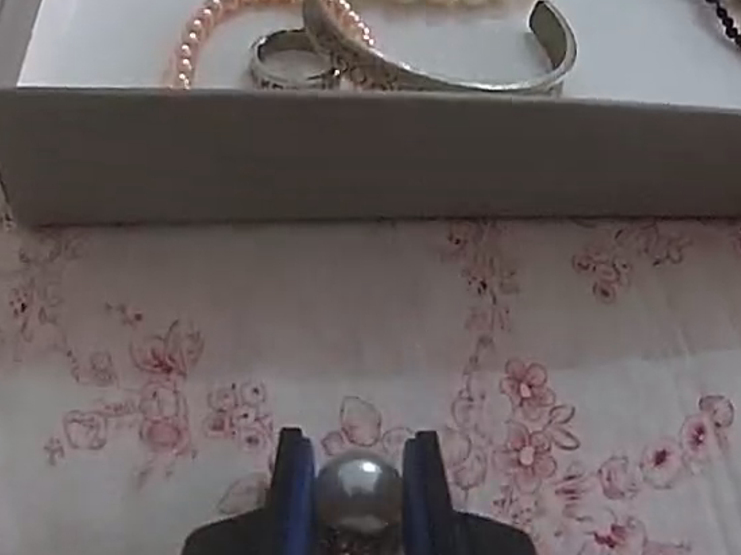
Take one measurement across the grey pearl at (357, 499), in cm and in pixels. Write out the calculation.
Actual size ≈ 1.3 cm
Endpoints: (357, 451), (357, 538)
Size in pixels = 538 − 451 = 87 px
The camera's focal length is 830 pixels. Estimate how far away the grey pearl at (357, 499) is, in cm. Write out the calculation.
Depth = focal length × actual size / size in pixels = 830 × 1.3 / 87 = 12.4 cm
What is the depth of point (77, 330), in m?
0.140
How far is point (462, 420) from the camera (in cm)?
13.8
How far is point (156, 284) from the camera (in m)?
0.149
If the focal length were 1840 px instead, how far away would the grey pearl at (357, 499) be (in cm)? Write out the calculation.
Depth = focal length × actual size / size in pixels = 1840 × 1.3 / 87 = 27.5 cm
